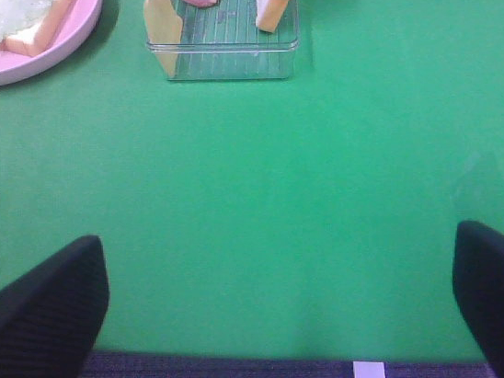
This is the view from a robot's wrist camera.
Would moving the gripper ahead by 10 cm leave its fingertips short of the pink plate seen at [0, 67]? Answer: Yes.
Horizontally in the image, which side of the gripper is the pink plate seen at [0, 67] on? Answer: Left.
